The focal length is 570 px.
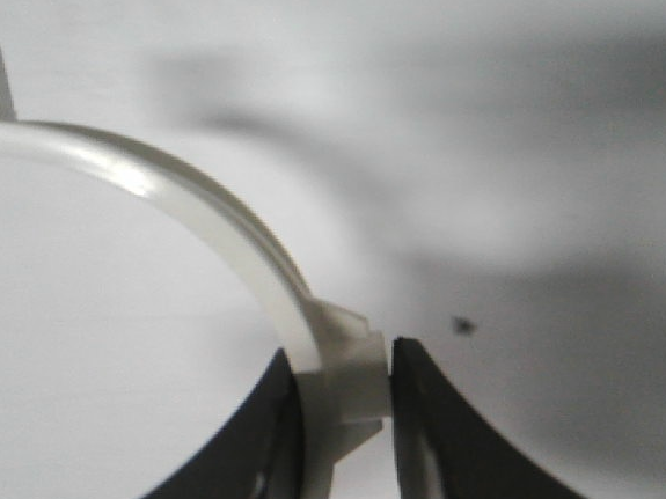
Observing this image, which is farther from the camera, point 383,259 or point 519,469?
point 383,259

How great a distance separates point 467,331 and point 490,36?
0.080 metres

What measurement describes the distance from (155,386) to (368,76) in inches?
4.57

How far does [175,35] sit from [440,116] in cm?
7.6

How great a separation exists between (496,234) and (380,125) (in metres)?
0.044

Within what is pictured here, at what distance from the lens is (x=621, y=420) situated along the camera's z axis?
0.532 feet

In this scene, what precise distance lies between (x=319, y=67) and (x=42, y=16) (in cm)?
8.0

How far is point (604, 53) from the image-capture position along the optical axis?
14.0 cm

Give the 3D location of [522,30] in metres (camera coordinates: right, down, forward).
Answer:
(0.048, -0.055, 0.142)

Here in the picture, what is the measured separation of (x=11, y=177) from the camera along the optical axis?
6.92 inches

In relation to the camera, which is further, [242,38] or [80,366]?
[80,366]

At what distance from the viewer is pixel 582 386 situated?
162 mm

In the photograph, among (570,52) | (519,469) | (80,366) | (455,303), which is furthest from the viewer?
(80,366)

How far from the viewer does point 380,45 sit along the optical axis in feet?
0.490

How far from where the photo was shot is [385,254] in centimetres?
16.3

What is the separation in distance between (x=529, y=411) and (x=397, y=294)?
5.1 cm

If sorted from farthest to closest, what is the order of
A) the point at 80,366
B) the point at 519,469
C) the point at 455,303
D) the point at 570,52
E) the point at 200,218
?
the point at 80,366 → the point at 455,303 → the point at 570,52 → the point at 200,218 → the point at 519,469

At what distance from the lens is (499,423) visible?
16.9cm

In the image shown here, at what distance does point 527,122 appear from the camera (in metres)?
0.147

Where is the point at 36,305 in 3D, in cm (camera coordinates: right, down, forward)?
(-9.4, 1.8, 18.5)

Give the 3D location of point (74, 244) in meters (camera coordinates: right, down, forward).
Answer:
(-0.079, -0.001, 0.178)

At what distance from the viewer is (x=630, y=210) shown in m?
0.148

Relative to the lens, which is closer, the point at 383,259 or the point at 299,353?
the point at 299,353
